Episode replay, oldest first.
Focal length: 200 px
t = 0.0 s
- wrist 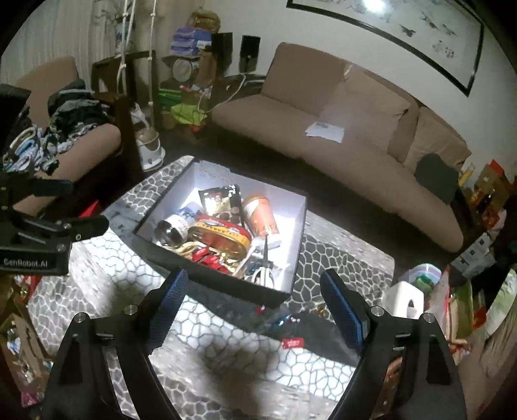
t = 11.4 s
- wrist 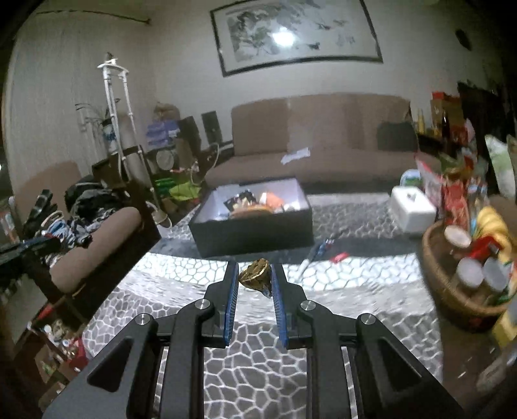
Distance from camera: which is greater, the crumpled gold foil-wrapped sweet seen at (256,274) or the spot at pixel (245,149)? the spot at pixel (245,149)
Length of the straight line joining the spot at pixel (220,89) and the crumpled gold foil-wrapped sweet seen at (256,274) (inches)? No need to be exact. 89 inches
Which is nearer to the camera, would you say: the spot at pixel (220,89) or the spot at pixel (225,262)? the spot at pixel (225,262)
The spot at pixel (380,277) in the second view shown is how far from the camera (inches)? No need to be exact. 15 inches
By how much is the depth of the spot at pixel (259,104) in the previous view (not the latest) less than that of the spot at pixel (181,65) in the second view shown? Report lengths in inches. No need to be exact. 21 inches
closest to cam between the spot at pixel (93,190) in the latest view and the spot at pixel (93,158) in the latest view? the spot at pixel (93,190) in the latest view
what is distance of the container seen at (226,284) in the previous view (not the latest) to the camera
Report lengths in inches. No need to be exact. 15 inches
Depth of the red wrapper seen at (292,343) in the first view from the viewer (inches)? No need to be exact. 14 inches
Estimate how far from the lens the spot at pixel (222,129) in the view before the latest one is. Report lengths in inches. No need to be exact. 46 inches
